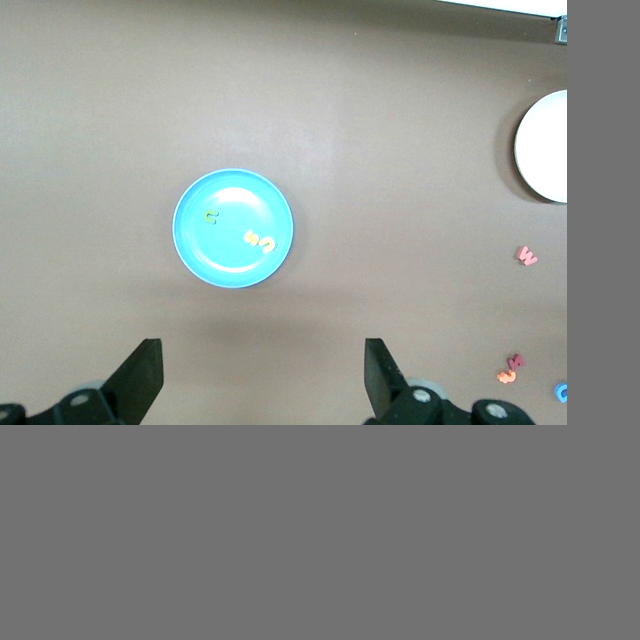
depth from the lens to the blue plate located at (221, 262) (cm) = 58
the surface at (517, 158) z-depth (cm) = 60
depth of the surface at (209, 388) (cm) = 60
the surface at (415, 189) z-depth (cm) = 61
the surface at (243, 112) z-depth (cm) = 59
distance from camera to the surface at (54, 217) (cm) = 57
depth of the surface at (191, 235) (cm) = 58
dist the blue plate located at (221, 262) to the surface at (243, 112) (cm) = 26
